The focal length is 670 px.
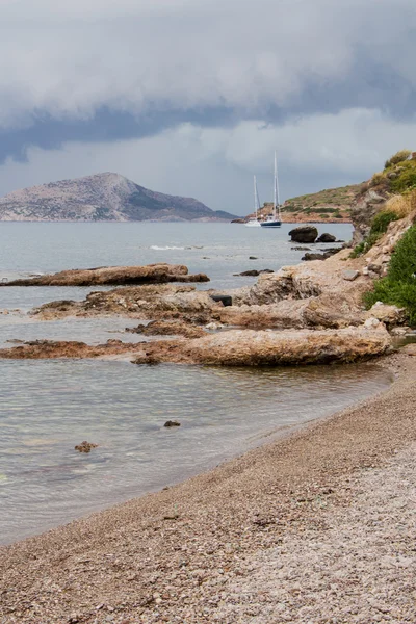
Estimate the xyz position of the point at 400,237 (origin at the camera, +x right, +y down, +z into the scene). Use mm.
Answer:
(6769, -2609, 23406)

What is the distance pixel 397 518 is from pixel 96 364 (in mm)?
10629

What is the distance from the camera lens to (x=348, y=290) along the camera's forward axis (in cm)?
2247

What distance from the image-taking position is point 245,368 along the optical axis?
14938mm

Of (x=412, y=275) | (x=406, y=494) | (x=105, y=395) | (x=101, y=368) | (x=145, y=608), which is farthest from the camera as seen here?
(x=412, y=275)

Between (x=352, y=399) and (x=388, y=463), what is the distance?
503cm

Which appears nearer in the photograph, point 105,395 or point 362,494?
point 362,494

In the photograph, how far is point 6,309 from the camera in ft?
91.6

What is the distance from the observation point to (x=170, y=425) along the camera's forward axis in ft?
34.6

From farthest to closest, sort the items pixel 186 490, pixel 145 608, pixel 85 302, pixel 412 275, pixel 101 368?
pixel 85 302 > pixel 412 275 > pixel 101 368 > pixel 186 490 > pixel 145 608

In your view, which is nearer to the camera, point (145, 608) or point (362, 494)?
point (145, 608)

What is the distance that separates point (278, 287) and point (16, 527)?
19.8m

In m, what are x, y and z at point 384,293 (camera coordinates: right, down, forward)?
(5.48, -0.57, 20.73)

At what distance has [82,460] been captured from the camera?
29.7ft

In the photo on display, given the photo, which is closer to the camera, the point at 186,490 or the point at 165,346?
the point at 186,490

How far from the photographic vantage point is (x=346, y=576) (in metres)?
4.76

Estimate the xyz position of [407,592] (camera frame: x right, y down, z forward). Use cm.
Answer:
(134, 189, 450)

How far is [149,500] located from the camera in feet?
24.1

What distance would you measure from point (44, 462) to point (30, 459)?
0.76ft

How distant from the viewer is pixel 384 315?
19312 mm

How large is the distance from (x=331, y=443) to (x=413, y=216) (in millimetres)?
17675

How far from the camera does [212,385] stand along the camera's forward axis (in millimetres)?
13398

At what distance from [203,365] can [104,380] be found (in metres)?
2.45
